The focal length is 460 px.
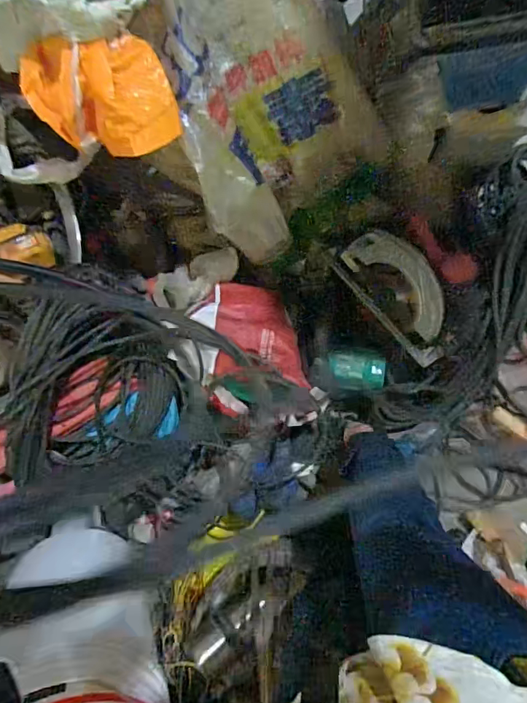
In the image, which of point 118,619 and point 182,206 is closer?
point 118,619

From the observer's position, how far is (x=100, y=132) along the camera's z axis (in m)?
0.671

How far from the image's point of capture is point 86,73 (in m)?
0.628

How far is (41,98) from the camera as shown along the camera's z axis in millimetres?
677

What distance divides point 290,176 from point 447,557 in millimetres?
856

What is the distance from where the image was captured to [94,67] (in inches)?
24.58

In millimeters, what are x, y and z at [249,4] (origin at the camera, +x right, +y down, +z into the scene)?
(-20, -502, 670)

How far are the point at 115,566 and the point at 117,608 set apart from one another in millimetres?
89

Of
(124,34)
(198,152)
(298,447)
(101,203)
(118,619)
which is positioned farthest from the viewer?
(298,447)

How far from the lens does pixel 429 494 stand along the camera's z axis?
40.27 inches

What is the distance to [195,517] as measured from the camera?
1.002 meters

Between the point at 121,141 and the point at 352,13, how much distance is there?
0.531m

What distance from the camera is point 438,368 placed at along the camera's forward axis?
0.995 m

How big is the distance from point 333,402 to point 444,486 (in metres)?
0.333

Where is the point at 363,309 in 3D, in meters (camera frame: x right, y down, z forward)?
(0.200, -0.084, 0.926)

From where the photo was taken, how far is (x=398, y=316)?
91.7 cm

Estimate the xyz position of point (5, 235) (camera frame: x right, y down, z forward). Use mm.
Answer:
(-483, -218, 868)

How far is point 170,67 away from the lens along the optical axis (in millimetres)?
678

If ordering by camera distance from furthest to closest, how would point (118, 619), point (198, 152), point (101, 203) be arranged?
point (101, 203), point (118, 619), point (198, 152)

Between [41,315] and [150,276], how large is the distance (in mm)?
235

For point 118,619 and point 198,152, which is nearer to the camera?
point 198,152

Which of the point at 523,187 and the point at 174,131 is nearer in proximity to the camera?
the point at 174,131

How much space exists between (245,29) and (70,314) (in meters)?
0.546
